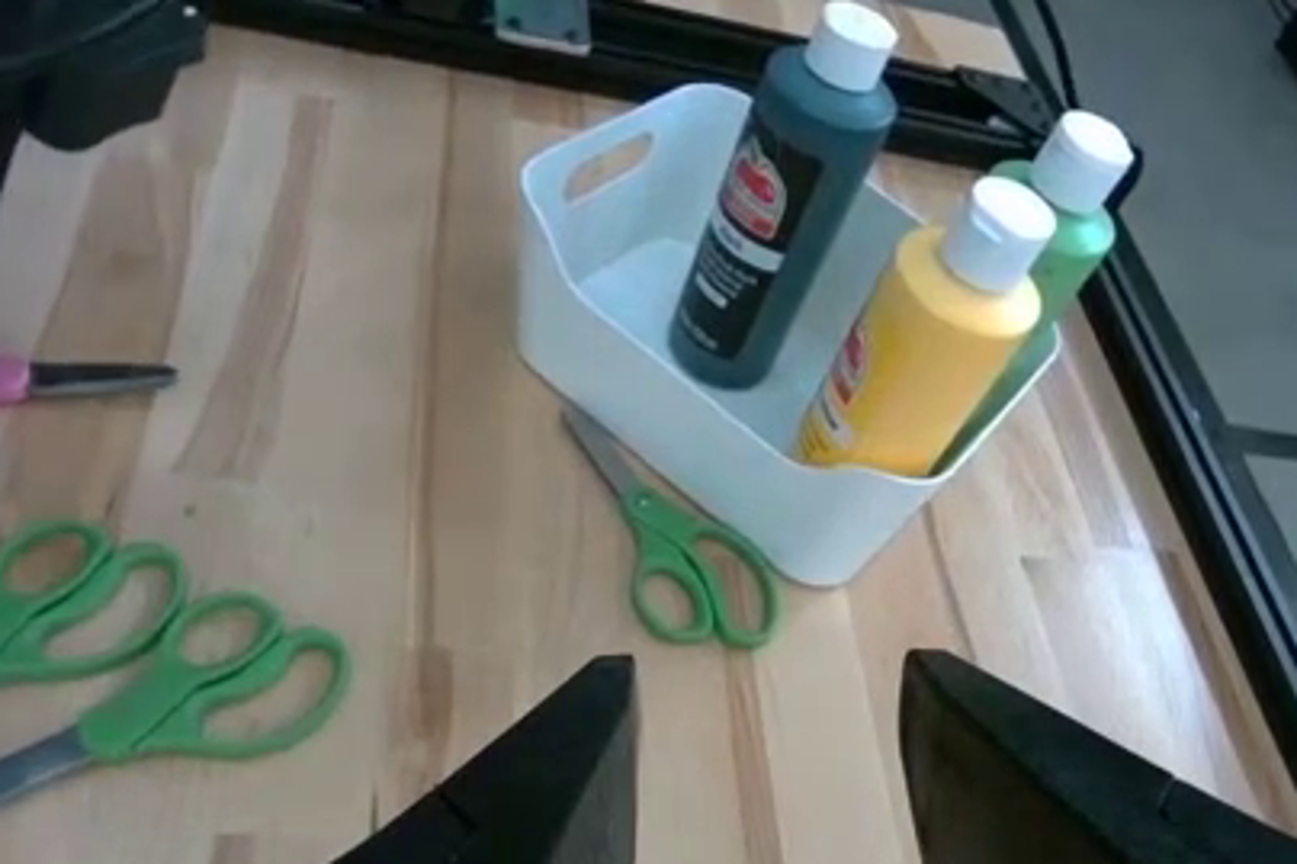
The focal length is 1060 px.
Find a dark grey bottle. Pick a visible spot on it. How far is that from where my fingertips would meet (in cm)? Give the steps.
Where the fingertips would meet: pixel (788, 721), depth ≈ 10.9 cm
Dark grey bottle: pixel (820, 117), depth ≈ 35.6 cm
Forward = object depth − fingertip depth = 35.6 − 10.9 = 24.7 cm
Right of the fingertips ≈ 3.5 cm
Down from the fingertips ≈ -16.3 cm
Total distance = √(forward² + right² + down²) = √(24.7² + 3.5² + (-16.3)²) = 29.8 cm
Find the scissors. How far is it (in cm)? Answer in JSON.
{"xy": [666, 525], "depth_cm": 40.6}
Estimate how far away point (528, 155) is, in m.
0.52
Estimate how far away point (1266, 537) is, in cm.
49.8
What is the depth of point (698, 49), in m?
0.61
